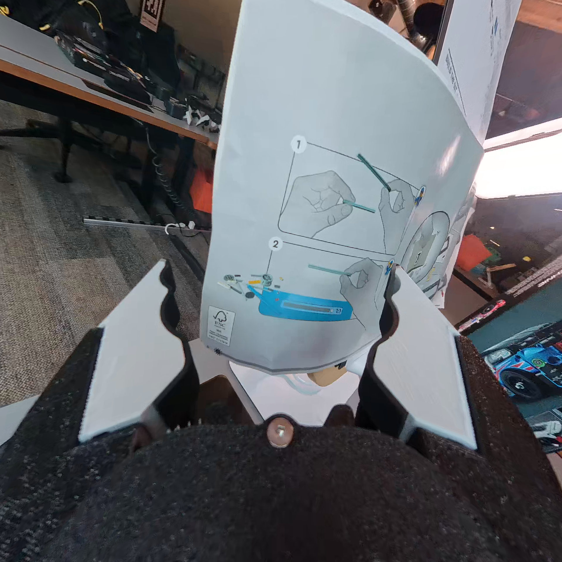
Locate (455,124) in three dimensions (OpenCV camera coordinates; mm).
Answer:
(115, -104, 156)

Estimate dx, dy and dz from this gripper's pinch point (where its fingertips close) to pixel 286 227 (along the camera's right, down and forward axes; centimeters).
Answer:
(0.3, -1.4, -2.5)

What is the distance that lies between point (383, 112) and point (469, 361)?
12.3cm

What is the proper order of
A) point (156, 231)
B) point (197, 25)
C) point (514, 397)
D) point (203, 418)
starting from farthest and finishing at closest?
point (197, 25) → point (156, 231) → point (514, 397) → point (203, 418)

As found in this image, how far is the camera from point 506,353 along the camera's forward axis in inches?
17.35

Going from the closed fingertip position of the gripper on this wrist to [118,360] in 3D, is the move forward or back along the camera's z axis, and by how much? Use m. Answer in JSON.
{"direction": "back", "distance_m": 0.081}

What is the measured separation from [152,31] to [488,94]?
2310 millimetres

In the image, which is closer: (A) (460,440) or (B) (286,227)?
(A) (460,440)

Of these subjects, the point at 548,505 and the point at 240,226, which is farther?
the point at 240,226

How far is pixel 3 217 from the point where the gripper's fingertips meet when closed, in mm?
1620

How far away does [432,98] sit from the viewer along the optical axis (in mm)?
132

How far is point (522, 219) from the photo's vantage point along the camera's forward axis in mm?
552

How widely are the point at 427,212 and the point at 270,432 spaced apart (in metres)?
0.205

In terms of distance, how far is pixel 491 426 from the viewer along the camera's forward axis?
5.7 centimetres

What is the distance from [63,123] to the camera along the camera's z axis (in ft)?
4.743

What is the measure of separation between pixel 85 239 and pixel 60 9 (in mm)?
1256

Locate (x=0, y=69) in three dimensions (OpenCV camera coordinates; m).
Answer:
(-0.881, -0.664, 0.741)

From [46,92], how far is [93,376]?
4.528 ft

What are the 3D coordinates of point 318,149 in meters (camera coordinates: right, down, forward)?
(0.019, -0.066, 0.119)

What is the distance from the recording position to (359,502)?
0.042 m

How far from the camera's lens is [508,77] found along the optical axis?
2912mm

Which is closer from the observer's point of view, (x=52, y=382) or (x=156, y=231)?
(x=52, y=382)

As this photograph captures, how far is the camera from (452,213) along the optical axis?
23.2 cm

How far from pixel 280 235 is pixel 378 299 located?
0.109m

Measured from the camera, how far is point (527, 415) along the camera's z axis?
0.445 m

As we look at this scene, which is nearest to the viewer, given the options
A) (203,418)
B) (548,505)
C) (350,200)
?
(548,505)

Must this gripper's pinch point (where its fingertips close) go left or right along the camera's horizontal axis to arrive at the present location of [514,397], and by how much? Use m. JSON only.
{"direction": "right", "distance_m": 0.446}
